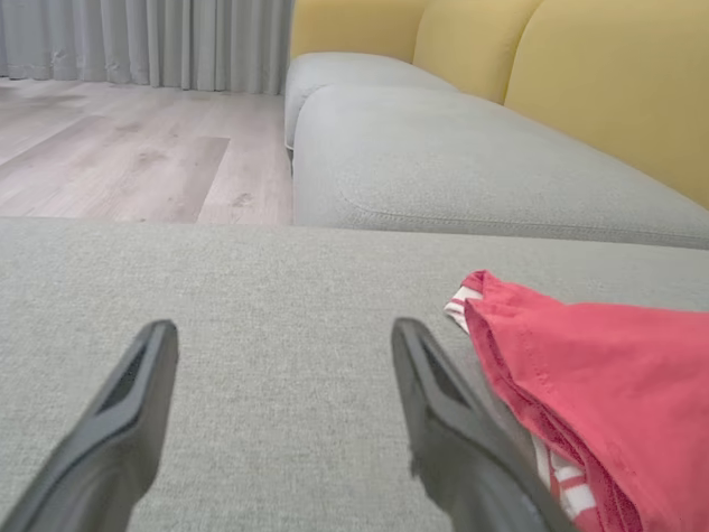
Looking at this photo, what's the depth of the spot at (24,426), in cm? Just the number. 21.9
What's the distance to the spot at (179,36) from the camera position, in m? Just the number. 3.379
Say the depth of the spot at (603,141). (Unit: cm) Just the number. 119.4
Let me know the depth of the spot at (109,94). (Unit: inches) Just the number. 119.8
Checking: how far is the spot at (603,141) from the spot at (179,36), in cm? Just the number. 295.5
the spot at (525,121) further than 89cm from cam yes
